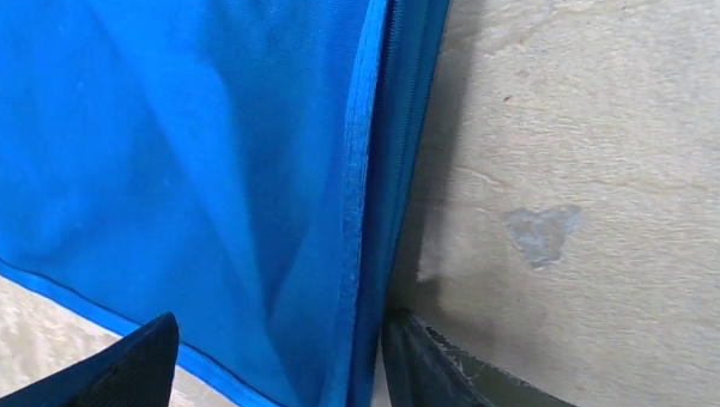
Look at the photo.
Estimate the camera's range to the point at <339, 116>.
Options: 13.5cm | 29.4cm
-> 13.5cm
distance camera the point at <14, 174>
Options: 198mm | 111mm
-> 198mm
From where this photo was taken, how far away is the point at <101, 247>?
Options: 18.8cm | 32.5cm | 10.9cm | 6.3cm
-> 18.8cm
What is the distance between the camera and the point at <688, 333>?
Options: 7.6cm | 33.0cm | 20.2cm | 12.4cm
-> 12.4cm
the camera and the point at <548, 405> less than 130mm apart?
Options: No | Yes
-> Yes
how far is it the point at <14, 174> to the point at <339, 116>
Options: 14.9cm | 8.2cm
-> 14.9cm
